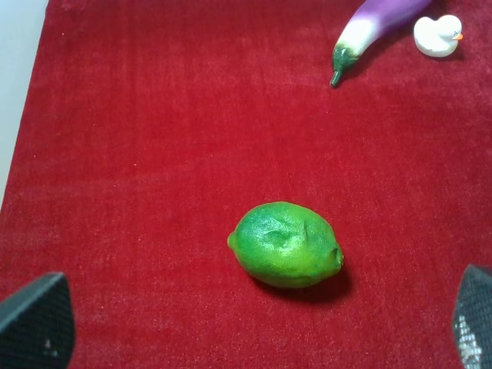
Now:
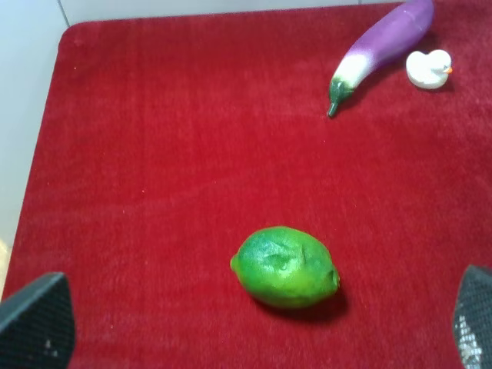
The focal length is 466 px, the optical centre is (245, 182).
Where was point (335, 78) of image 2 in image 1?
[339, 44]
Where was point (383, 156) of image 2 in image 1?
[389, 128]
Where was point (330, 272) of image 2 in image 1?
[333, 250]
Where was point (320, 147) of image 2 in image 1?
[322, 119]
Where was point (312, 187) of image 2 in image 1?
[314, 161]
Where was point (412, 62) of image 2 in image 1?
[420, 28]
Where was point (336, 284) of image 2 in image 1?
[339, 263]
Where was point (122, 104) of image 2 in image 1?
[113, 73]
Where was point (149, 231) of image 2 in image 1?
[142, 206]
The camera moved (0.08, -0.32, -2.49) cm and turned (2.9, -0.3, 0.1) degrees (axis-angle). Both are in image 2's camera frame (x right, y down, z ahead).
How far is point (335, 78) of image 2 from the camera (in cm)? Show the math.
Match in image 1: (339, 44)
Lens distortion: small
Without the rotation = (339, 44) rotated by (-2.9, 0.3, -0.1) degrees = (340, 69)
Shift in y = 69 - 78 = -9 px, too small to triangulate
Estimated depth ~ 52.0 cm
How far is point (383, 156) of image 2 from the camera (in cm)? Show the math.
Match in image 1: (389, 128)
Lens distortion: small
Without the rotation = (389, 128) rotated by (-2.9, 0.3, -0.1) degrees = (391, 151)
Shift in x = 391 - 383 = 8 px, too small to triangulate
Estimated depth ~ 49.1 cm
